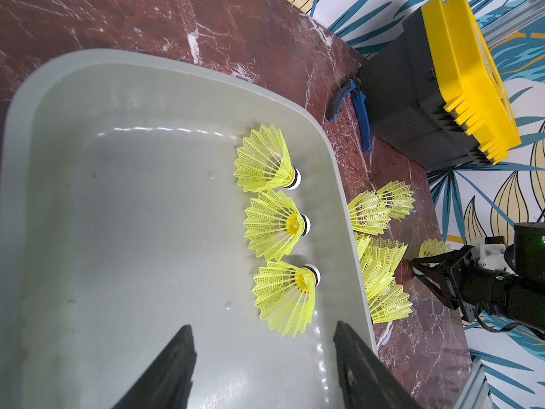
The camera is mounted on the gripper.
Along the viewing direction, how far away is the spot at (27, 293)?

Close to 9.8 cm.

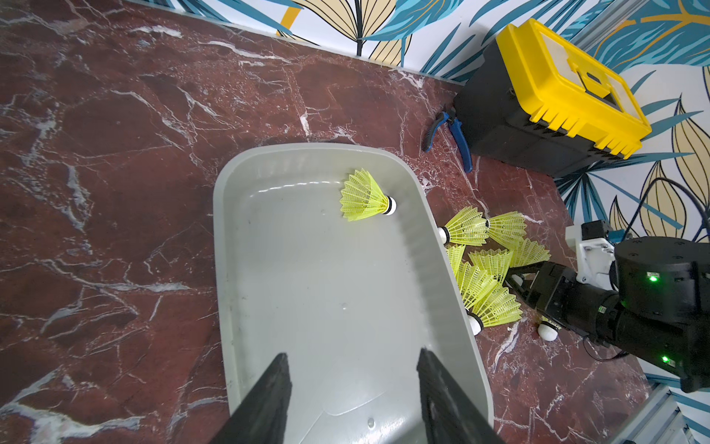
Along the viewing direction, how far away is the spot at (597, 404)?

Close to 43.2 cm.

